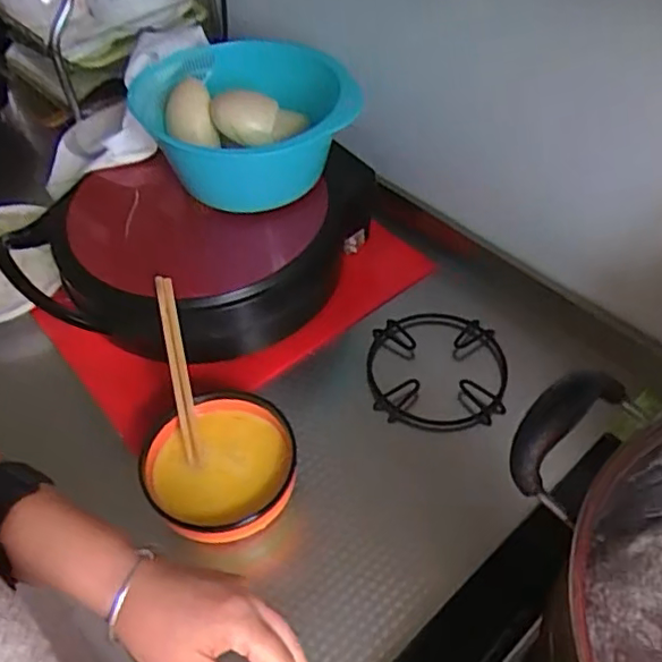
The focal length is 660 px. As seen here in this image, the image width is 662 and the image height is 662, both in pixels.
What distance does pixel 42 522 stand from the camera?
40.0 centimetres

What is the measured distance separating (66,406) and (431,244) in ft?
1.535

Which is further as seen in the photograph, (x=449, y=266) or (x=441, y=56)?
(x=449, y=266)

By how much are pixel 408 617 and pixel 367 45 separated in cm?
69.6

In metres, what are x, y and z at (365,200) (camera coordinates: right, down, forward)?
(0.044, -0.165, 0.836)

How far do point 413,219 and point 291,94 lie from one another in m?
0.211

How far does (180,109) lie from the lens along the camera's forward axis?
71.7 cm

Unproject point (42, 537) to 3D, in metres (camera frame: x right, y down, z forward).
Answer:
(-0.173, 0.124, 0.397)

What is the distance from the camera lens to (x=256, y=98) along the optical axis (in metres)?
0.710

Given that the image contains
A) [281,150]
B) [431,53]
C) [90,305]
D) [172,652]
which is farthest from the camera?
[431,53]

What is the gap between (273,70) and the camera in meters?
0.739

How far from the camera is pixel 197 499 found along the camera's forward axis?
23.47 inches

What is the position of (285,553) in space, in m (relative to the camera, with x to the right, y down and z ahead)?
(-0.042, 0.205, 0.610)

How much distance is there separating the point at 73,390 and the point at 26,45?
24.78 inches

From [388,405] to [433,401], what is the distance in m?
0.048

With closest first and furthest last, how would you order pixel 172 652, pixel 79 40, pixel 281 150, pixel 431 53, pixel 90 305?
pixel 172 652, pixel 281 150, pixel 90 305, pixel 431 53, pixel 79 40

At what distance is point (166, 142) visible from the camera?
652 millimetres

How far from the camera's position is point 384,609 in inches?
22.29

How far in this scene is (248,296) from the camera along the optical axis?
665 millimetres

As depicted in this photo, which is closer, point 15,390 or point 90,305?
point 90,305

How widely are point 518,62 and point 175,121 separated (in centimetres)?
36.3

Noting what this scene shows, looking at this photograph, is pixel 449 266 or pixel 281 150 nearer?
pixel 281 150

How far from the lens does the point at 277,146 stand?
62.0 cm
